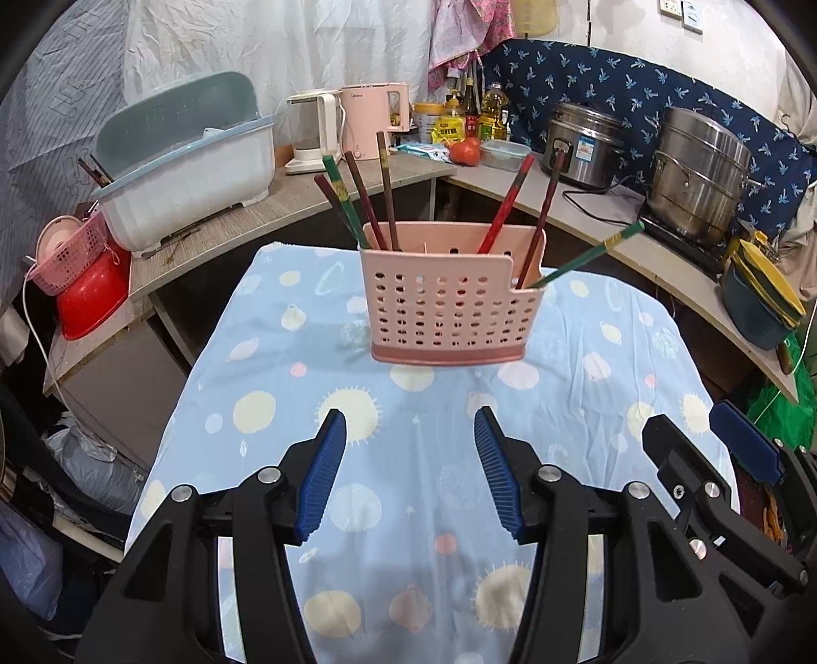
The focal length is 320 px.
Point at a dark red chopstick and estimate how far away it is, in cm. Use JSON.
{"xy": [506, 206], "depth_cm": 28.6}
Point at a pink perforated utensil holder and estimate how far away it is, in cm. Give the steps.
Pixel: (443, 303)
Edges: (365, 291), (542, 295)
Span in pixels = √((542 − 365)² + (295 − 291)²) = 177 px
Real span ≈ 17.8 cm
Distance from the camera = focal length × real span / span in pixels = 320 × 17.8 / 177 = 32.2 cm
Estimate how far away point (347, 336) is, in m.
0.39
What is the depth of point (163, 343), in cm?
51.4
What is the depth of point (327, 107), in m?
0.60
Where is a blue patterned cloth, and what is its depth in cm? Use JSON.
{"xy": [540, 77], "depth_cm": 85.5}
